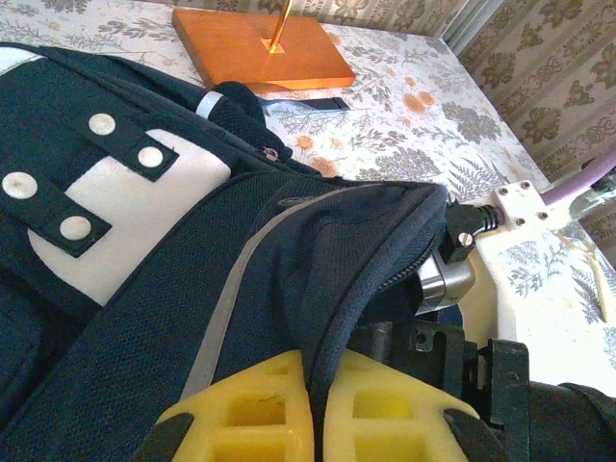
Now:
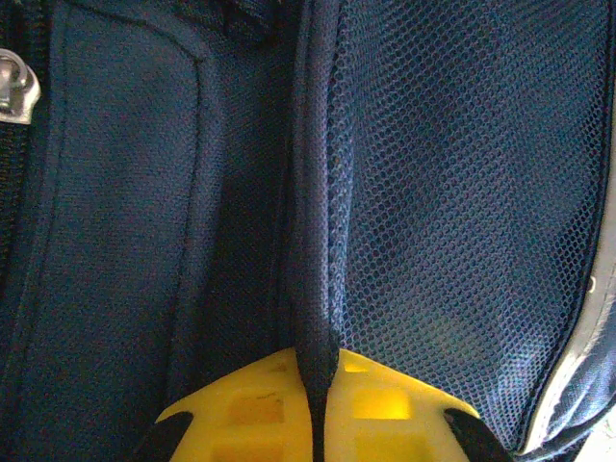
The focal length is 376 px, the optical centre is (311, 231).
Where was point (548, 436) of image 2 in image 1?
out of view
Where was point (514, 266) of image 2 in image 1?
hidden
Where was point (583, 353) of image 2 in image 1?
out of view
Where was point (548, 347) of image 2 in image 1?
out of view
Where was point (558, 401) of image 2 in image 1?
out of view
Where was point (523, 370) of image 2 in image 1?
out of view
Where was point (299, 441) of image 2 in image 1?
on the gripper
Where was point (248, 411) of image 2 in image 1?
on the gripper
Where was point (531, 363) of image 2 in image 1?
out of view
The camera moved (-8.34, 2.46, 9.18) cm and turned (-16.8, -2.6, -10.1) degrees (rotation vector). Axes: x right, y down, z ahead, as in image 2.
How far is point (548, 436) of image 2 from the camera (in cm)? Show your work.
Match in image 1: out of view, so can't triangulate
Depth by eye ≈ 12.2 cm
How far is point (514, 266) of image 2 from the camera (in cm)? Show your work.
Match in image 1: hidden, so can't triangulate
Depth by eye ≈ 10.9 cm
